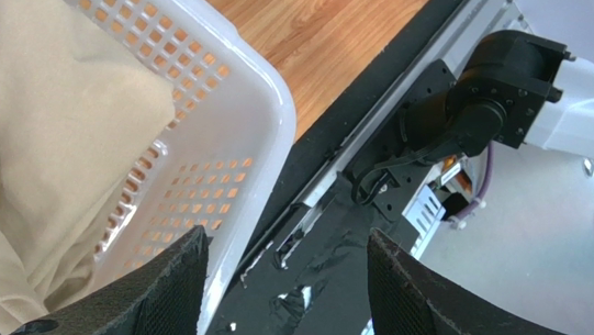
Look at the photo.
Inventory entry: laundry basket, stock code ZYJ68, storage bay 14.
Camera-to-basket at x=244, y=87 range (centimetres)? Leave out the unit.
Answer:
28.3
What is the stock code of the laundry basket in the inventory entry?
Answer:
The laundry basket's stock code is ZYJ68.
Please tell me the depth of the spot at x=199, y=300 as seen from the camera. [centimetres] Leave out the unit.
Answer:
13.6
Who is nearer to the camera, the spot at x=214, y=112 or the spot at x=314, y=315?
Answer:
spot at x=214, y=112
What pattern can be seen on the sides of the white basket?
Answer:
The sides have rows of small rounded holes.
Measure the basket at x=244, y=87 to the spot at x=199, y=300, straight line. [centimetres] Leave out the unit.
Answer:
17.0
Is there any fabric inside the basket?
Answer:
Yes, there is a piece of beige fabric inside the basket.
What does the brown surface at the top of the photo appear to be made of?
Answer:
Wood or wood-look material
